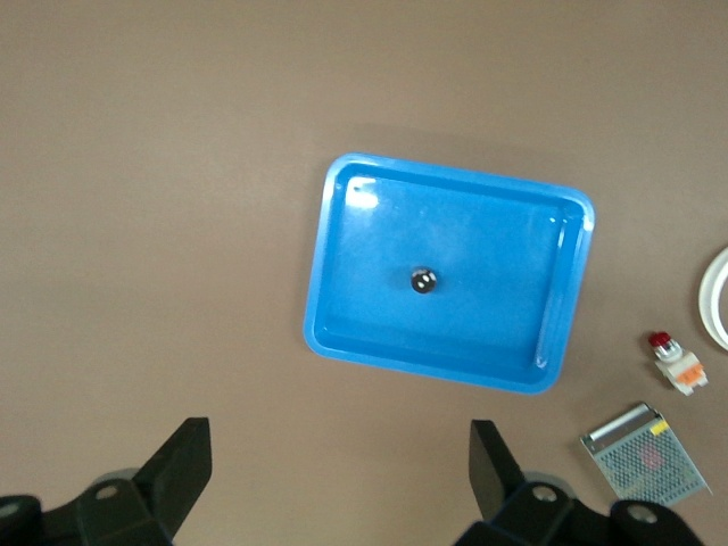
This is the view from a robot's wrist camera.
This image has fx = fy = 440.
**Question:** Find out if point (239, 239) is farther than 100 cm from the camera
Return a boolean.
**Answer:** false

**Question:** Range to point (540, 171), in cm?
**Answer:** Roughly 56.0 cm.

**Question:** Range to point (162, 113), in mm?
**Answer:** I'd say 580 mm.

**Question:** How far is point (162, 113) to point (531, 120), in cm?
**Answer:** approx 48.1 cm

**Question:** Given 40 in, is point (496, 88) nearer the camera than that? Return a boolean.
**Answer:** true

